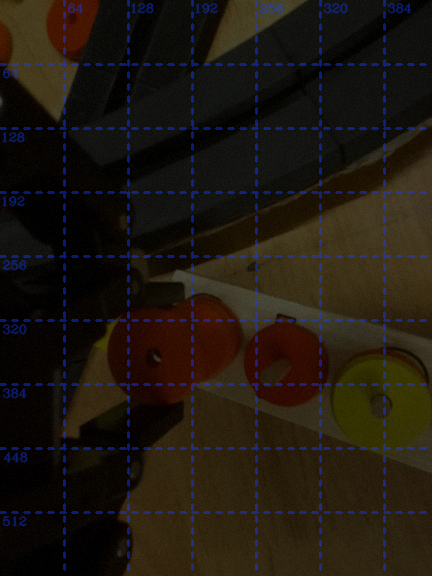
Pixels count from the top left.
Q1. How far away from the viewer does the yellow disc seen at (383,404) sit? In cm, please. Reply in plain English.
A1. 16.7 cm from the camera.

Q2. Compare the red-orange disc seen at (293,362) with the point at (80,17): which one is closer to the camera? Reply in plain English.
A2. The red-orange disc seen at (293,362) is nearer.

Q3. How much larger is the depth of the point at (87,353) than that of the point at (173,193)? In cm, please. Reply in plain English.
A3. by 7.1 cm

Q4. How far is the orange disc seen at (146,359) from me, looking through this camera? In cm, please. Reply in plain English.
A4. Approximately 16.2 cm.

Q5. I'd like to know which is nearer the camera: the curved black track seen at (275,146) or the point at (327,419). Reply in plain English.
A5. The curved black track seen at (275,146) is nearer the lens.

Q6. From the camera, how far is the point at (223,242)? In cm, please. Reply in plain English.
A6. 22.7 cm from the camera.

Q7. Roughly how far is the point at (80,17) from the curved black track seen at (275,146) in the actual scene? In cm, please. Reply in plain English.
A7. Best guess: 15.6 cm.

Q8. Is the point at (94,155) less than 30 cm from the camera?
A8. yes

